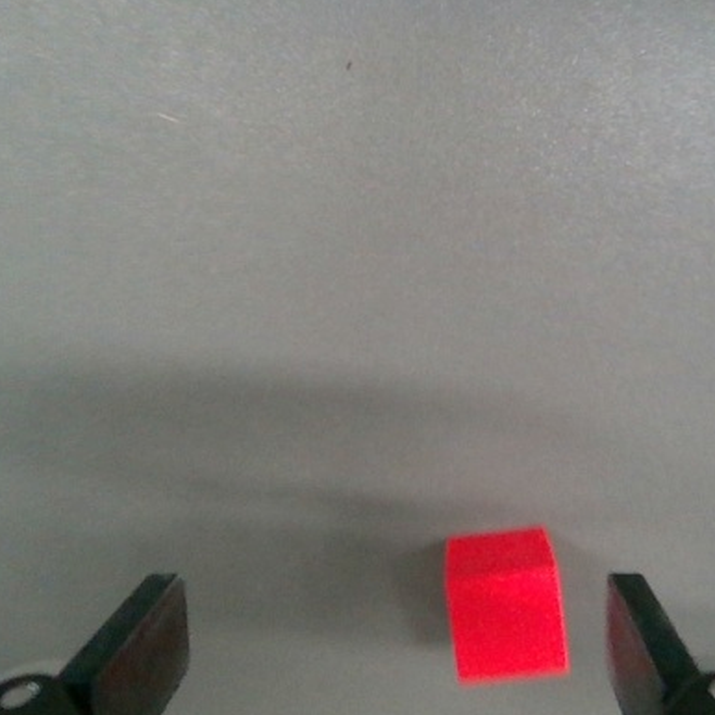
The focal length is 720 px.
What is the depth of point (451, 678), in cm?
26.4
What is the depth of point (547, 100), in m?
0.24
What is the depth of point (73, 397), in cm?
25.3
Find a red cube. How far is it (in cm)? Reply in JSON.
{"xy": [508, 604], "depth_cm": 22.6}
